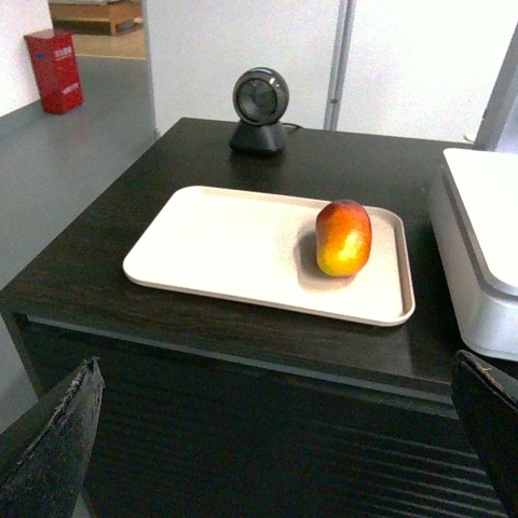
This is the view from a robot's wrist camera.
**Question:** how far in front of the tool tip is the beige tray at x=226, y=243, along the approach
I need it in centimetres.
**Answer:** 38.6 cm

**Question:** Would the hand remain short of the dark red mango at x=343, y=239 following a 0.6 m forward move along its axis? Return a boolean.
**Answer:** false

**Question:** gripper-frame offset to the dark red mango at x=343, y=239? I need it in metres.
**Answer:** right 0.103 m, down 0.129 m, forward 0.321 m

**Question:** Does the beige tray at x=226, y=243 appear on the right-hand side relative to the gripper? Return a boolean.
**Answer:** false

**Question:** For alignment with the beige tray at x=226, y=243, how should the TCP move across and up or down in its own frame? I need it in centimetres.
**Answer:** left 1.8 cm, down 16.7 cm

